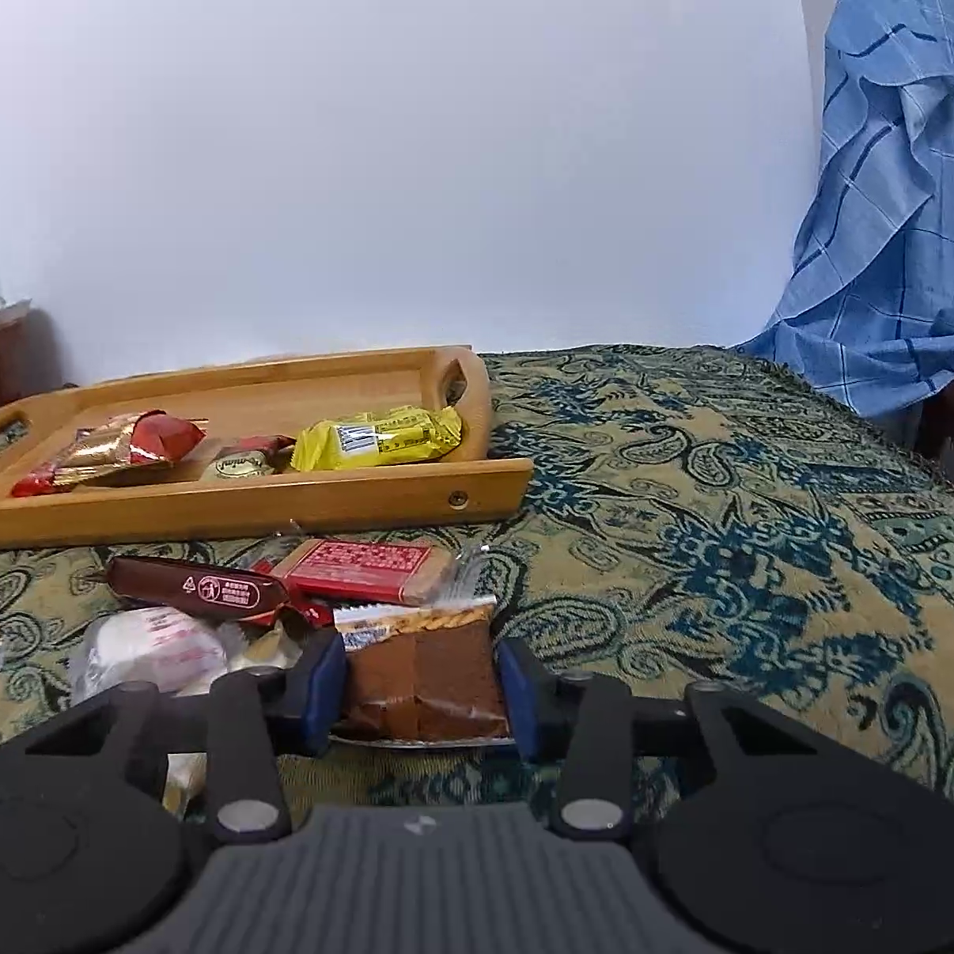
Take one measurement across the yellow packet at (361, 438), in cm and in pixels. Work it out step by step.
Actual size ≈ 8.0 cm
Edge pixels: (296, 445), (462, 428)
Size in pixels = √((462 - 296)² + (445 - 428)²) = 167 px
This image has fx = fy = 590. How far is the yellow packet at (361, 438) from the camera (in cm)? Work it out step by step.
Depth = focal length · actual size / size in pixels = 590 · 8.0 / 167 = 28.3 cm
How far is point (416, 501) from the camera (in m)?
0.248
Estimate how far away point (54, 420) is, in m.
0.419
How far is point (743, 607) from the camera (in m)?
0.195
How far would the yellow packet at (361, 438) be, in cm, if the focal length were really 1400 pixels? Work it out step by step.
Depth = focal length · actual size / size in pixels = 1400 · 8.0 / 167 = 67.1 cm
